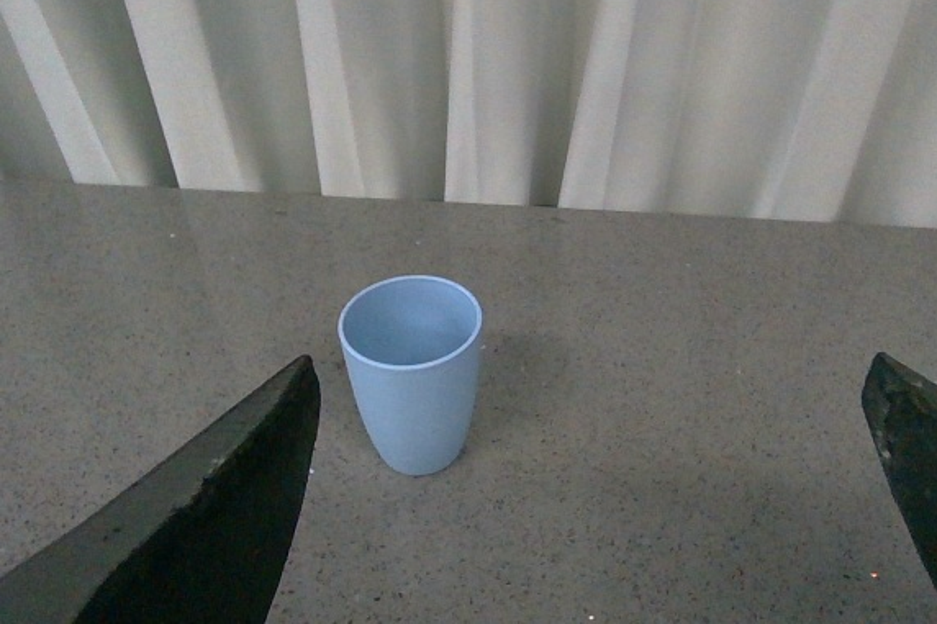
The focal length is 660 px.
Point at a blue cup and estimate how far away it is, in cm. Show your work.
Position in the image: (410, 330)
Endpoints: (409, 275), (409, 474)
Apparent size = 474 - 275 = 199 px
Physical size ~ 11.8 cm
Depth = focal length * physical size / apparent size = 660 * 11.8 / 199 = 39.1 cm
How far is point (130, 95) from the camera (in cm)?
66.7
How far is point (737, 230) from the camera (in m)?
0.656
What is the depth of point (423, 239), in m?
0.626
